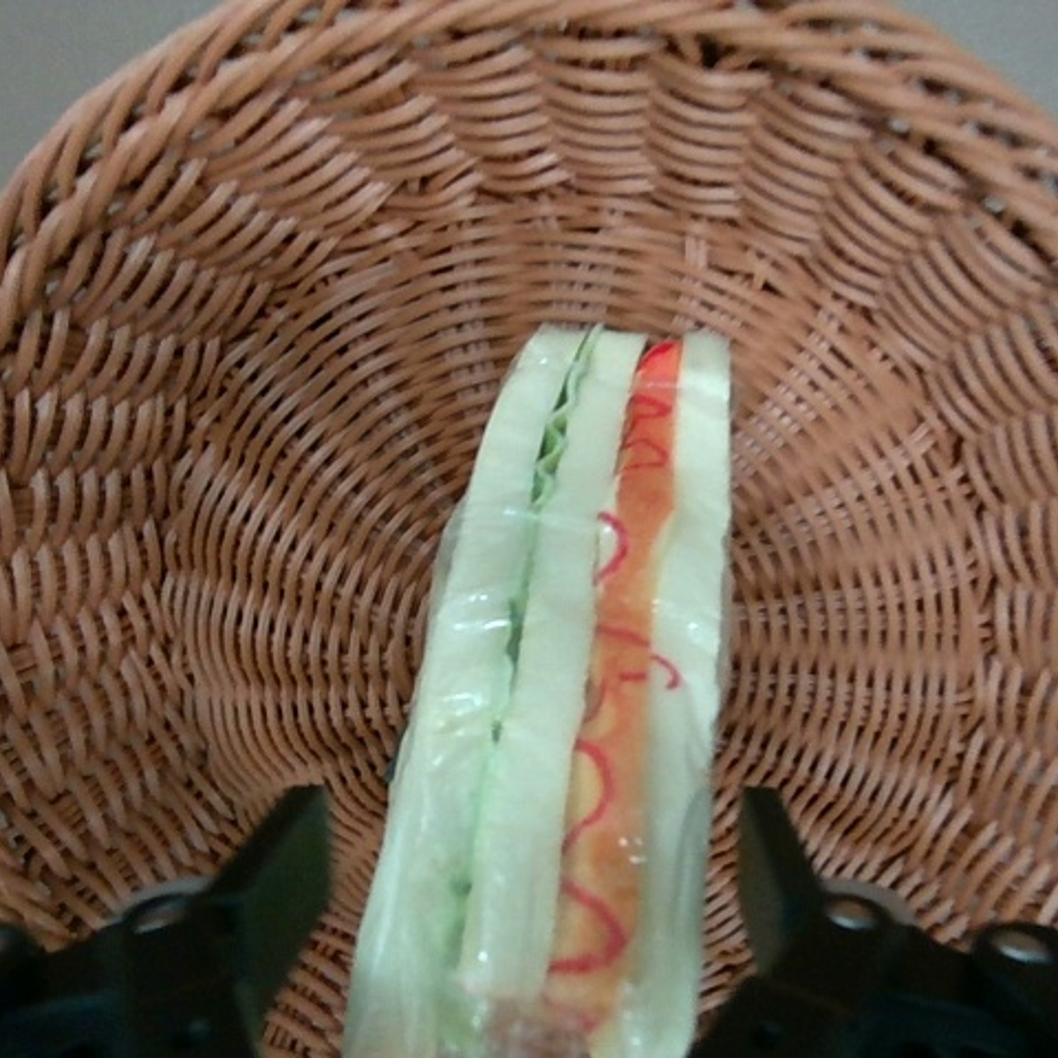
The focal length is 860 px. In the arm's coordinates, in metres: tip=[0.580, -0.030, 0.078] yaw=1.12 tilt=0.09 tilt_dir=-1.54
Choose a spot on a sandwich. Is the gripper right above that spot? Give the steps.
Sandwich: at (578, 664)
Spot straight below the gripper: (540, 814)
Error right in the picture ≈ 0.010 m
Error up in the picture ≈ 0.036 m
Picture right, in the arm's axes = (cos(yaw), sin(yaw)) = (cos(1.12), sin(1.12)) = (0.436, 0.900)
Picture up, in the arm's axes = (-sin(yaw), cos(yaw)) = (-0.900, 0.436)
Move = error right · picture right + error up · picture up = 0.010 · (0.436, 0.900) + 0.036 · (-0.900, 0.436) = (-0.028, 0.025) m
Goal = tip + move = (0.580, -0.030) + (-0.028, 0.025) = (0.552, -0.005) m
Length of the move = √((-0.028)² + 0.025²) = 0.038 m
Lined up (within 0.02 m)? 0.038 ≥ 0.02, so no
